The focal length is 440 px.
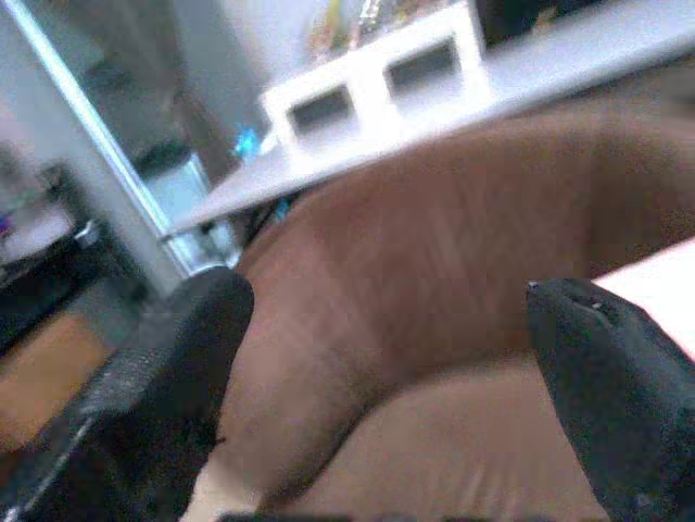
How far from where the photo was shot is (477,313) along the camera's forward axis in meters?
0.710

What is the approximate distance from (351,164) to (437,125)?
0.188 metres

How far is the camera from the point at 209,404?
0.077 meters

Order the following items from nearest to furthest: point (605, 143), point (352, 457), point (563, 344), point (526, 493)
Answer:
1. point (563, 344)
2. point (526, 493)
3. point (605, 143)
4. point (352, 457)

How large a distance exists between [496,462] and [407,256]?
32.4 cm

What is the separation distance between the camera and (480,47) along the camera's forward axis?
132.5cm

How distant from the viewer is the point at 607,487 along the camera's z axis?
0.073 metres

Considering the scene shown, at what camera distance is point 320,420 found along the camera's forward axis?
2.305ft

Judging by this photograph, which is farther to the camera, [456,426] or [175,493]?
[456,426]

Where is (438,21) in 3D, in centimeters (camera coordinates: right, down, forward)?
(25.6, -69.7, 129.3)

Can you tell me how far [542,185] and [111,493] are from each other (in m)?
0.676

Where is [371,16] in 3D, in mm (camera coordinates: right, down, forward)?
(75, -862, 1571)

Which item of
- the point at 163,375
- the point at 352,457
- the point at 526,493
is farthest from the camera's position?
the point at 352,457

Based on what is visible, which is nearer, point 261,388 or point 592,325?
point 592,325

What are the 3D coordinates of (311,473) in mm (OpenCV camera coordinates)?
(-62, 332, 683)

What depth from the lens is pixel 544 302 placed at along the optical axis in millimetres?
90

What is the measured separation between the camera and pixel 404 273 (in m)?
0.727

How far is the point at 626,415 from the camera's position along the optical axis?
0.067 meters

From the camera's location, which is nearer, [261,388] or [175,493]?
[175,493]

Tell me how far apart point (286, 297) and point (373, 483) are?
30.3cm

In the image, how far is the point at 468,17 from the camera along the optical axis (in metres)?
1.277

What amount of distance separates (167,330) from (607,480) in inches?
2.99

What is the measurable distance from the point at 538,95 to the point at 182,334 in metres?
0.864
